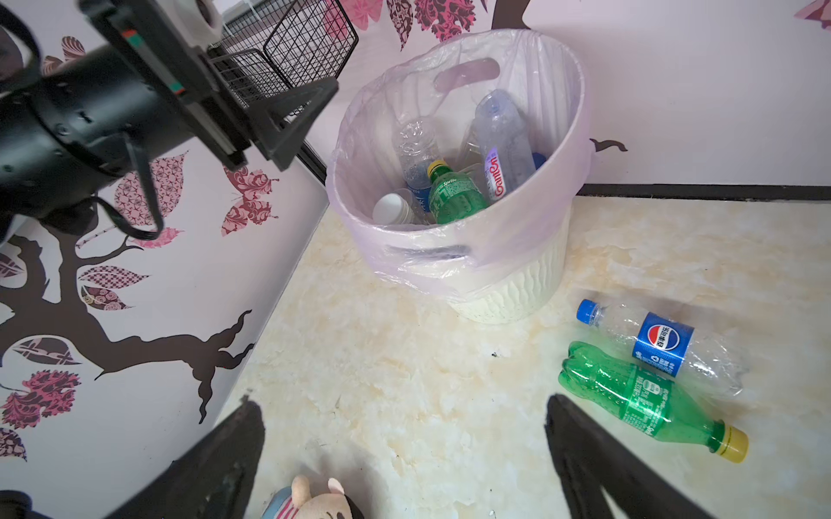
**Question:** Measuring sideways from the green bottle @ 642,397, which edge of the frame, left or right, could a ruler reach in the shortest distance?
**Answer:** right

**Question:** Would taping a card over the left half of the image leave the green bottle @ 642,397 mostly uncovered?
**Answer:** yes

